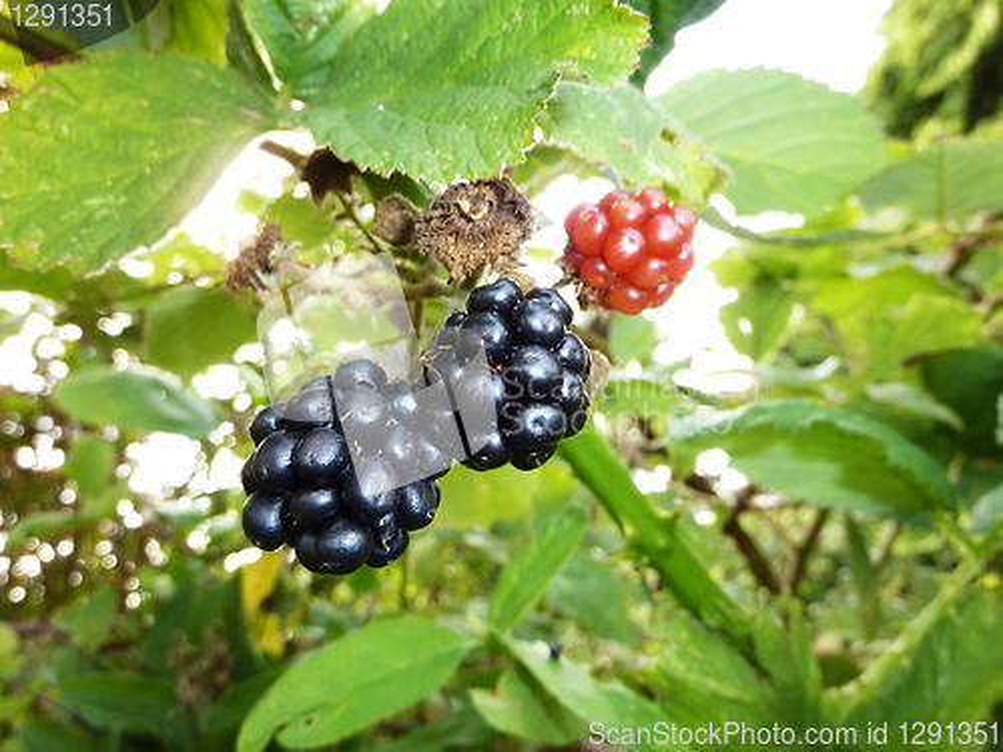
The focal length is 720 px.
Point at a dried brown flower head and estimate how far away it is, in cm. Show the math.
Location: (476, 225)
Opposite edges: (416, 245), (528, 205)
Apparent size = √((528 − 416)² + (245 − 205)²) = 119 px
True size ≈ 1.3 cm
Distance = focal length × true size ÷ apparent size = 720 × 1.3 ÷ 119 = 7.9 cm
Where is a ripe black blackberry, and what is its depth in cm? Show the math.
Location: (346, 470)
Opposite edges: (257, 546), (442, 390)
Apparent size = √((442 − 257)² + (546 − 390)²) = 242 px
True size ≈ 2.3 cm
Distance = focal length × true size ÷ apparent size = 720 × 2.3 ÷ 242 = 6.8 cm
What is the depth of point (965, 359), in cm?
15.9
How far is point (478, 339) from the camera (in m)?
0.07
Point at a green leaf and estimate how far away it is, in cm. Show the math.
Location: (827, 458)
Opposite edges: (687, 428), (951, 492)
Apparent size = √((951 − 687)² + (492 − 428)²) = 272 px
True size ≈ 5.0 cm
Distance = focal length × true size ÷ apparent size = 720 × 5.0 ÷ 272 = 13.2 cm
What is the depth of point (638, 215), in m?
0.09
